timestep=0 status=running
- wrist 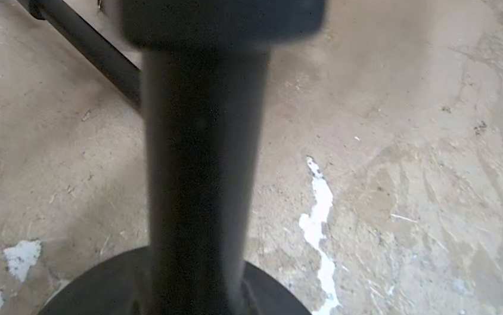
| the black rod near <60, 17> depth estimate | 0.223 m |
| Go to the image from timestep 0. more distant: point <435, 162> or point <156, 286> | point <435, 162> |
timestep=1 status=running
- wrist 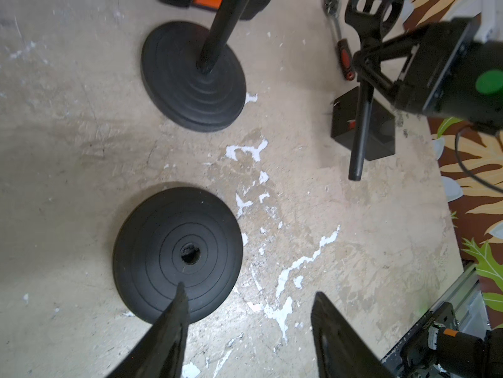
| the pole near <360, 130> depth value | 0.256 m |
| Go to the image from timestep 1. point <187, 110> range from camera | 0.206 m |
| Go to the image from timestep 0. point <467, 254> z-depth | 0.209 m |
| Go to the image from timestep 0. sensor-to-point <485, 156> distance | 0.263 m |
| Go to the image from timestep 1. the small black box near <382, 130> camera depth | 0.324 m |
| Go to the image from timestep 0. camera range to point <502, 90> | 0.325 m |
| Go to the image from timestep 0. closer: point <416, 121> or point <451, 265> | point <451, 265> |
